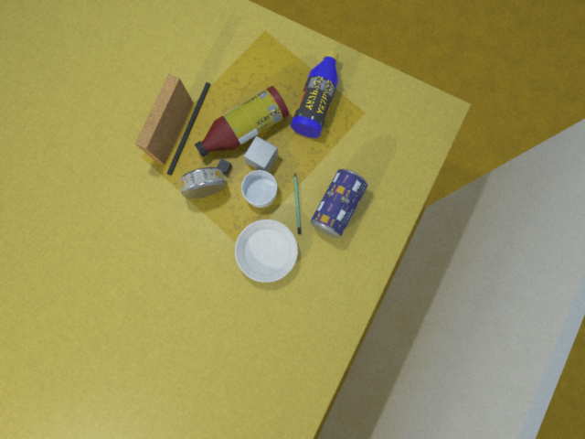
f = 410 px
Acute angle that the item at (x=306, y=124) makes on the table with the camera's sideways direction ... 71°
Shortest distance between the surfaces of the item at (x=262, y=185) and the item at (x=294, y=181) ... 4 cm
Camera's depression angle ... 81°
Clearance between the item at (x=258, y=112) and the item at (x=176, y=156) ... 4 cm
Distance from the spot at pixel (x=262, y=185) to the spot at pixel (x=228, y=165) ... 8 cm
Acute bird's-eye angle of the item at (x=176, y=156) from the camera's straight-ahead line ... 22°
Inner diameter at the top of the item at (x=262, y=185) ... 7 cm
